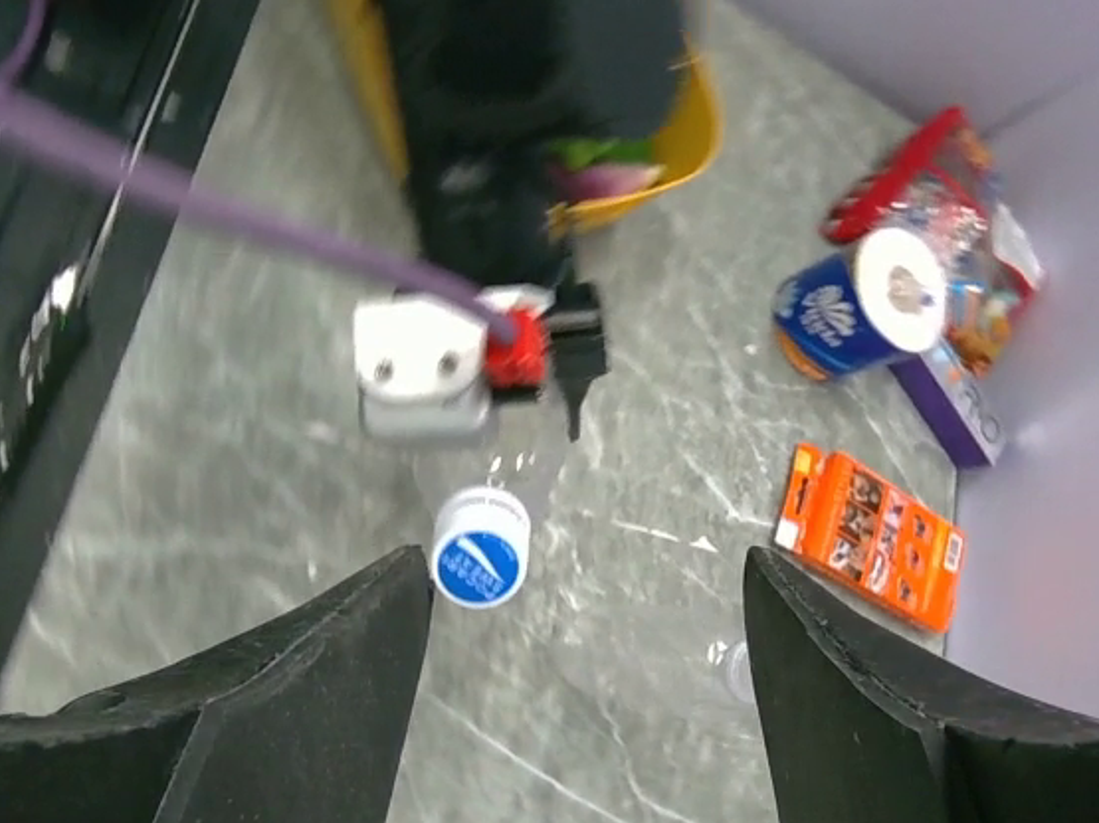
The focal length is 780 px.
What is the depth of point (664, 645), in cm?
59.2
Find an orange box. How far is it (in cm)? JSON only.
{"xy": [858, 529], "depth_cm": 67.1}
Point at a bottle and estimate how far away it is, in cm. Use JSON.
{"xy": [488, 489], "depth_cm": 25.0}
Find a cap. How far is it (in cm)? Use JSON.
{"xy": [480, 558], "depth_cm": 23.8}
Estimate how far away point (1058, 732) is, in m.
0.061
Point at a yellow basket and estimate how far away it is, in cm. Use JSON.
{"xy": [686, 147], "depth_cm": 54.8}
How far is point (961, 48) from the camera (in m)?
0.769
